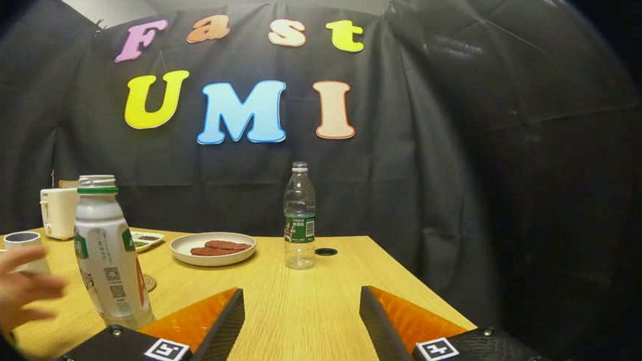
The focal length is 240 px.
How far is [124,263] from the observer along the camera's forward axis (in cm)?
14.2

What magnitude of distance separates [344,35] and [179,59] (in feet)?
2.773

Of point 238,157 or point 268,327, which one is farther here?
point 238,157

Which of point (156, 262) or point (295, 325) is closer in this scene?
point (295, 325)

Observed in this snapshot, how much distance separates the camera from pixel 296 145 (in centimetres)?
95.0

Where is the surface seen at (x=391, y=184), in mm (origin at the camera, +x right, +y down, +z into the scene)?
(280, 16, 938)

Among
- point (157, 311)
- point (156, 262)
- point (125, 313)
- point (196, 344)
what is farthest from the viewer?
point (156, 262)

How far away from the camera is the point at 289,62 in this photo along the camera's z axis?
98.0 centimetres

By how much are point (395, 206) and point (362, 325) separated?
2.429 feet

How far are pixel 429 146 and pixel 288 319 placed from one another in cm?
84.0

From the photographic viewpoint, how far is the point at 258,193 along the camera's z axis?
922mm

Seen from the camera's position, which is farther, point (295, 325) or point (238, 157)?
point (238, 157)

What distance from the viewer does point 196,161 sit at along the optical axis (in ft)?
2.967

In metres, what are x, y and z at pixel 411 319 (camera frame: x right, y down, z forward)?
(0.047, 0.077, 0.096)

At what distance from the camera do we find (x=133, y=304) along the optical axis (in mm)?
137

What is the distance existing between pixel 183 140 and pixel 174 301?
2.766 feet

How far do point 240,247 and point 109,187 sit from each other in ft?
1.356

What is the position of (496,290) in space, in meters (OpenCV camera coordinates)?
(0.556, 0.371, 0.533)

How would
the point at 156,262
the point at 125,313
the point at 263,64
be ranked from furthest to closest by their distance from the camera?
the point at 263,64
the point at 156,262
the point at 125,313

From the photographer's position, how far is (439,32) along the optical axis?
76.2cm

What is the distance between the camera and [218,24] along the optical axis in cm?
96.0

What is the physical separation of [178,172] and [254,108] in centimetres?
44.0

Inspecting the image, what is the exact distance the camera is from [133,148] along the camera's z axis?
0.877m
